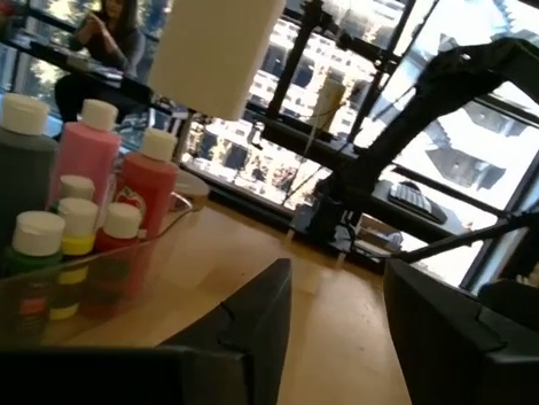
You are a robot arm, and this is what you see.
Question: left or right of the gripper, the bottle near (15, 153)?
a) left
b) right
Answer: a)

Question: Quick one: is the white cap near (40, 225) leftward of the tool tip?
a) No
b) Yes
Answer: b)

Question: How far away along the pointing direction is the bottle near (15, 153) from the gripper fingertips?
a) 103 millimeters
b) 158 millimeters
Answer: b)

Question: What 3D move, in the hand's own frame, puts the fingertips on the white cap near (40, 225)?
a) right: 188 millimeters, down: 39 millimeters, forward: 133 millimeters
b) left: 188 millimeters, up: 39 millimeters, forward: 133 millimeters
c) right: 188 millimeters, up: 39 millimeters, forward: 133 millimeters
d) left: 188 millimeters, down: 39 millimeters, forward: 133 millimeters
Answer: d)

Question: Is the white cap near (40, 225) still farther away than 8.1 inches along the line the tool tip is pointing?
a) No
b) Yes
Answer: a)

